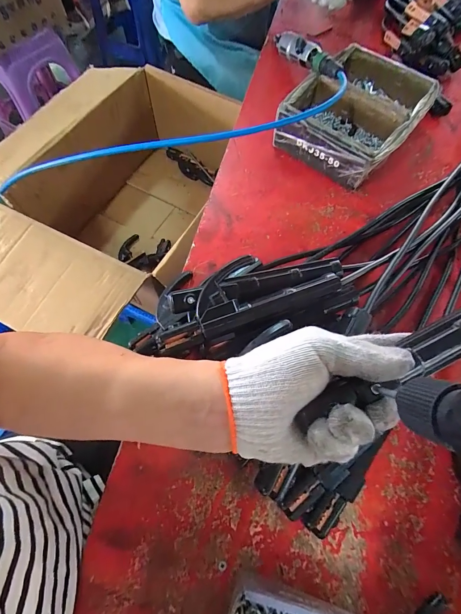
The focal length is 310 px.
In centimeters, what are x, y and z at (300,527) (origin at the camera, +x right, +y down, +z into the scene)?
(7.3, 22.9, 32.1)

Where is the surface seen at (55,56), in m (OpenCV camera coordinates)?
(-0.696, -0.998, 1.230)

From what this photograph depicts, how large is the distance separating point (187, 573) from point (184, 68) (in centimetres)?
104.9

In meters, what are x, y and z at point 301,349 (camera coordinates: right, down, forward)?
(0.048, 0.029, 0.211)

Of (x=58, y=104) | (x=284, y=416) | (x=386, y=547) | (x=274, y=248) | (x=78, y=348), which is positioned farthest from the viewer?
(x=58, y=104)

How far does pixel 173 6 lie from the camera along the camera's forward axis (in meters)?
0.730

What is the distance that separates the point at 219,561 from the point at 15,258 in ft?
1.777

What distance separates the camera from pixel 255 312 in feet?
1.006

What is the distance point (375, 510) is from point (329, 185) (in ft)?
1.503

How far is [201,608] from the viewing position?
293mm

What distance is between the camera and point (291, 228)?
47.6cm

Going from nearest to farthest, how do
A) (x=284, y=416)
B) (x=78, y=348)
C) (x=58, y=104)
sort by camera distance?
(x=284, y=416) < (x=78, y=348) < (x=58, y=104)

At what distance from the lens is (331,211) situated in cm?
49.1

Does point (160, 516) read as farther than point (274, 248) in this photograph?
No

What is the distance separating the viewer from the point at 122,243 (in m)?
0.788

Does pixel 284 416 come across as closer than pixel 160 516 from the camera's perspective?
Yes

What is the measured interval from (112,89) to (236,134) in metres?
0.512

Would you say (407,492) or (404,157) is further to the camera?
(404,157)

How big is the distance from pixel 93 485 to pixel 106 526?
0.172m

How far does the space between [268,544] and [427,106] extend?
668 mm

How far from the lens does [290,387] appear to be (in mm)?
204

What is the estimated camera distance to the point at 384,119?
506mm

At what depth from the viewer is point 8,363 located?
0.268 meters
